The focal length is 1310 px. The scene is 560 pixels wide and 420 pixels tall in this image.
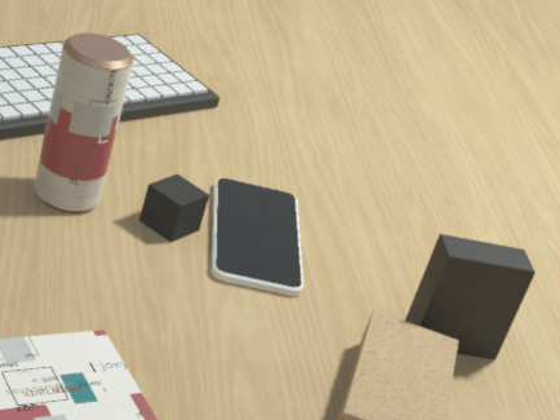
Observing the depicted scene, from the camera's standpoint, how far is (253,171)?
1.181 metres

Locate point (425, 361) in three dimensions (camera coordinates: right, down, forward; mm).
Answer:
(104, 109, 939)

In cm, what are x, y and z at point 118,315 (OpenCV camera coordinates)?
(-11.6, 7.6, 94.1)

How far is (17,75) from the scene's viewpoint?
117.3 cm

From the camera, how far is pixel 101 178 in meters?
1.034

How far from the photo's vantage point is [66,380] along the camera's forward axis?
0.834 meters

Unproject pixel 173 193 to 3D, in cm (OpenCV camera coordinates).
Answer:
(-8.4, -1.3, 103.8)

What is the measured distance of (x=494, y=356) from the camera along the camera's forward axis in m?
1.024

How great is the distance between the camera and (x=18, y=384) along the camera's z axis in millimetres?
819

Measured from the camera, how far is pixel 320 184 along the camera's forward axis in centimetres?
119.6

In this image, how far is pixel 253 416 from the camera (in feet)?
2.906

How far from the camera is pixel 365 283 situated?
1071mm
